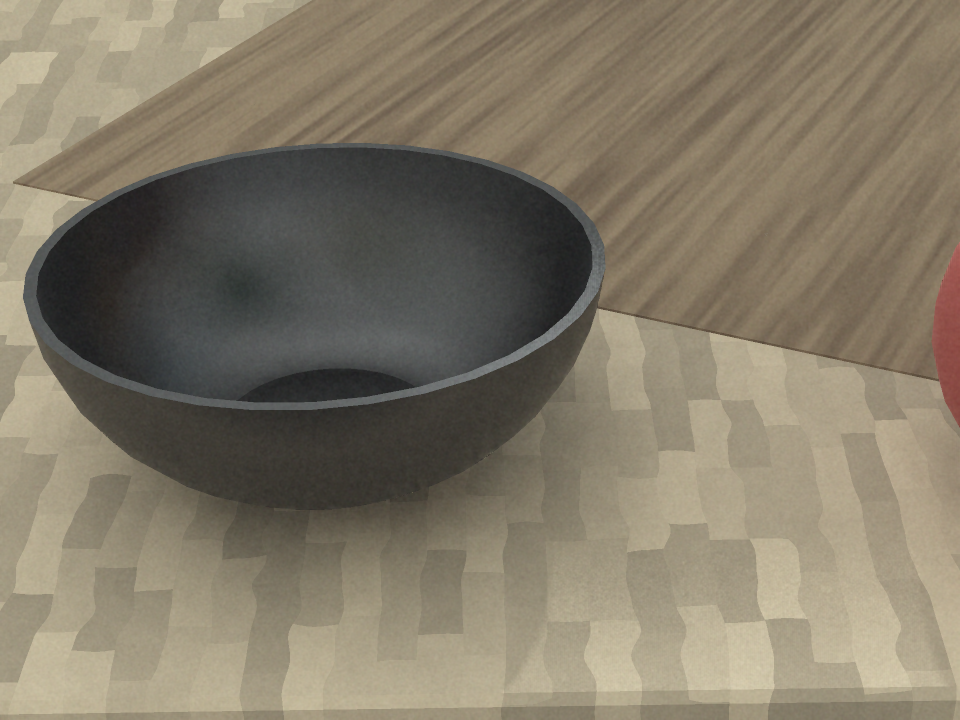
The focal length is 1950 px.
Can you tell how far the bowl is from the camera, in cm? Number only. 51.3
Can you estimate how wide the bowl actually is, in cm? Number only. 12.4
